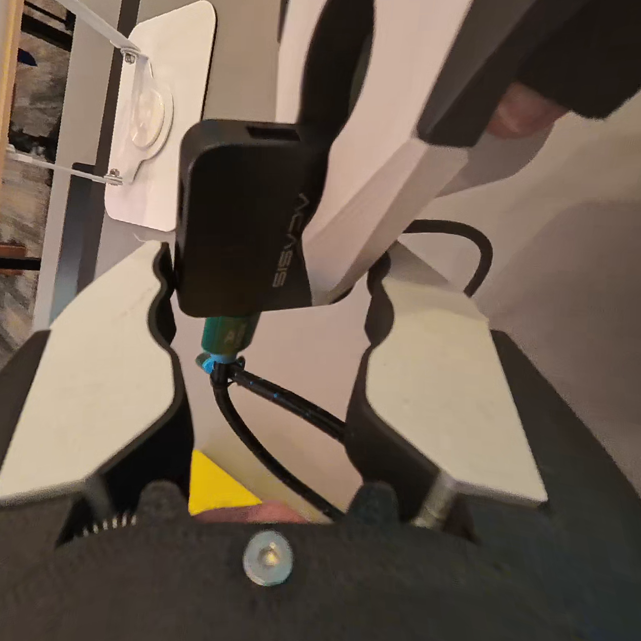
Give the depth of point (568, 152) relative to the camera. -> 0.211 metres.
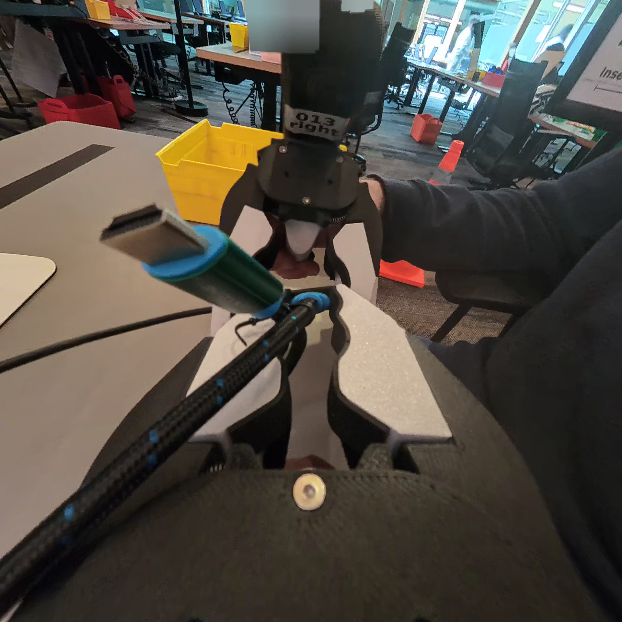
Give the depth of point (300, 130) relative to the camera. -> 0.176 metres.
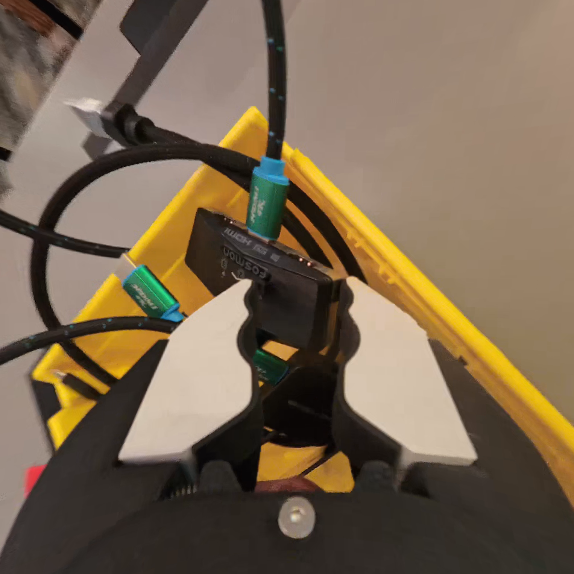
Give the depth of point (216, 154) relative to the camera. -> 0.137 metres.
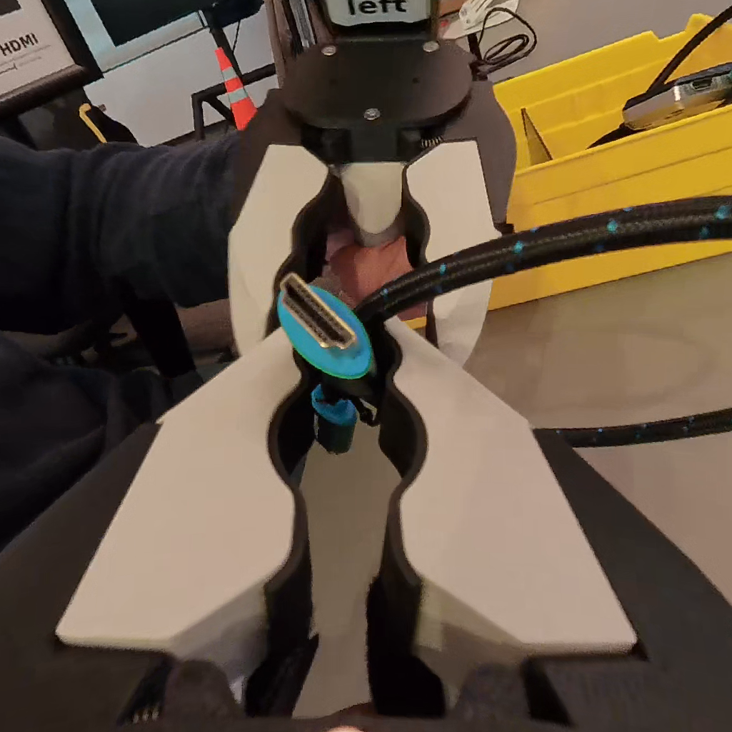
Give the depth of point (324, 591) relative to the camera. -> 0.288 metres.
